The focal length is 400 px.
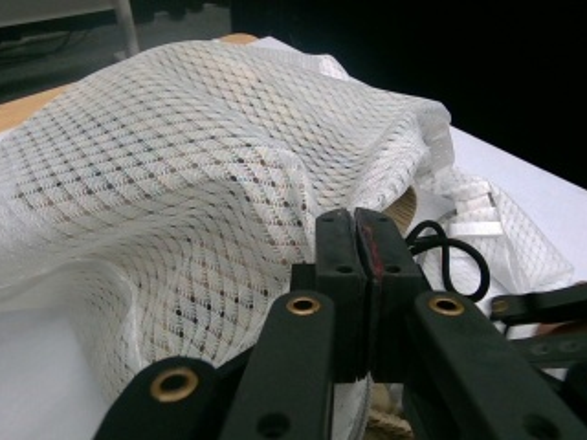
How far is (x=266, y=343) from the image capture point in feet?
0.21

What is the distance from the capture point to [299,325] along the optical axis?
6.7 cm

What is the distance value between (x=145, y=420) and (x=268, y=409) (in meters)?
0.02

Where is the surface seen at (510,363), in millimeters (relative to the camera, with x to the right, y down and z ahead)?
(32, 21, 56)

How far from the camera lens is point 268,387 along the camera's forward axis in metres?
0.05

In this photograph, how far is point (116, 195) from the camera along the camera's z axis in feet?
0.47

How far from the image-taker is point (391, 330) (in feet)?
0.27

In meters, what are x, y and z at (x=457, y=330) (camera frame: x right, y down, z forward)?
(0.027, 0.018, 0.064)

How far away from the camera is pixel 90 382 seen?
0.845 feet

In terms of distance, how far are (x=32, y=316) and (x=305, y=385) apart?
0.912ft

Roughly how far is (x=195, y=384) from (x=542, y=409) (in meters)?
0.05

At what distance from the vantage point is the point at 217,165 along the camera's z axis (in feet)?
0.41

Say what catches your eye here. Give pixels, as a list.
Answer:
- mesh bag [162,184]

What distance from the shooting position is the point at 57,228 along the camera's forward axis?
14.9 centimetres
